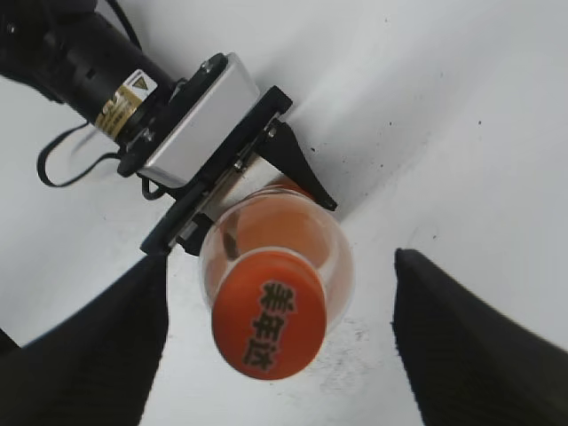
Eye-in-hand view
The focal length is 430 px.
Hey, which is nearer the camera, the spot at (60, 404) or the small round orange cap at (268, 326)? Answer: The spot at (60, 404).
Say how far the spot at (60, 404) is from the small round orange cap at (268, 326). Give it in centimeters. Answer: About 5.1 cm.
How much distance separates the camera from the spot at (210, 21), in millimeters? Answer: About 338 mm.
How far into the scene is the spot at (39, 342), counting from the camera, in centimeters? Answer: About 7.8 cm.
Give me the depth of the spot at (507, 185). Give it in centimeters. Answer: About 33.4 cm.
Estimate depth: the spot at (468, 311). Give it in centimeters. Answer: About 8.7 cm.
